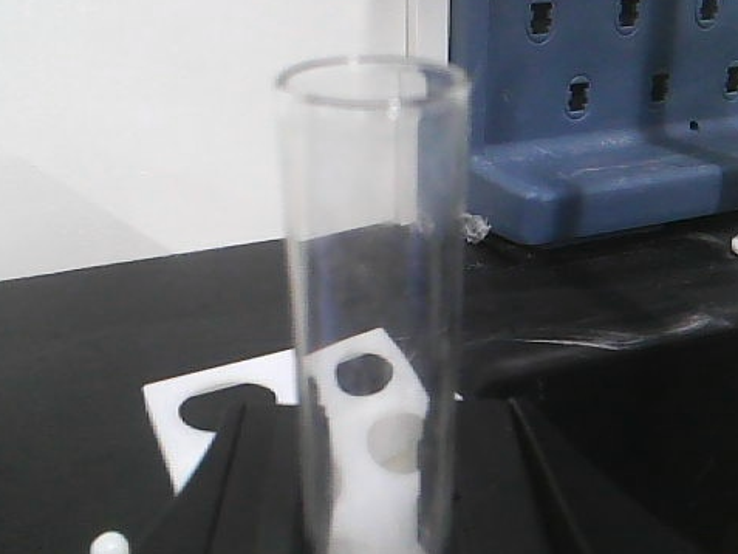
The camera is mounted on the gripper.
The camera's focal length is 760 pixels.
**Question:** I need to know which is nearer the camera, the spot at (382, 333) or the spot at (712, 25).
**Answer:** the spot at (382, 333)

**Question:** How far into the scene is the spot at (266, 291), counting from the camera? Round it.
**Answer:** roughly 0.46 metres

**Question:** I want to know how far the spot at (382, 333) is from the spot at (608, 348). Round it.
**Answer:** roughly 0.33 metres

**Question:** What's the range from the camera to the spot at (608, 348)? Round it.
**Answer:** roughly 0.40 metres

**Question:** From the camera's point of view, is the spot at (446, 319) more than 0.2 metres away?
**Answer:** no

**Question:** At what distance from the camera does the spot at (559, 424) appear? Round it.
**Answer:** roughly 0.39 metres

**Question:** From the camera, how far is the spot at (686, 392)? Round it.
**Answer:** roughly 0.42 metres

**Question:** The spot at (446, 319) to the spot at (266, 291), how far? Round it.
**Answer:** roughly 0.38 metres

